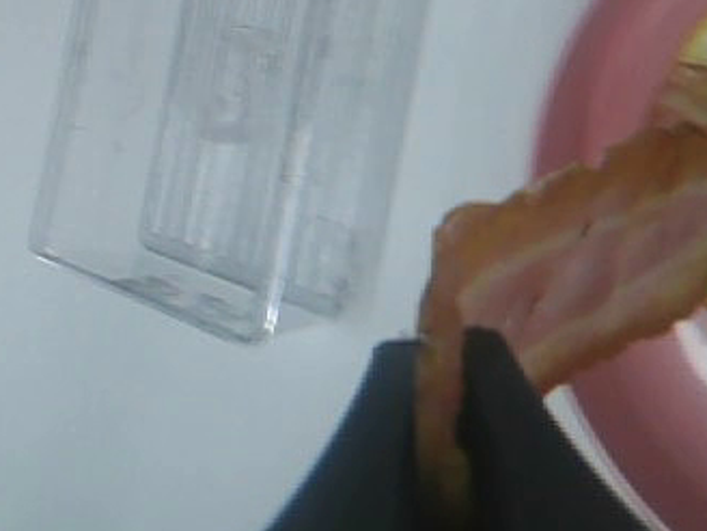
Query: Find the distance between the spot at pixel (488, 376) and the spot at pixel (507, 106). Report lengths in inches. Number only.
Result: 11.0
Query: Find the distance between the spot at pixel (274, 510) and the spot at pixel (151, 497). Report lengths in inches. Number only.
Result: 2.7
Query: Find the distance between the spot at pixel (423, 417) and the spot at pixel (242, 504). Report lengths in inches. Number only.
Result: 14.0
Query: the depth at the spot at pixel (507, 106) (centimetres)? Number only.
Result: 37.4
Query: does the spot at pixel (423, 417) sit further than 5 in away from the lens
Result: No.
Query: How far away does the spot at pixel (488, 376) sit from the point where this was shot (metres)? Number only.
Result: 0.107
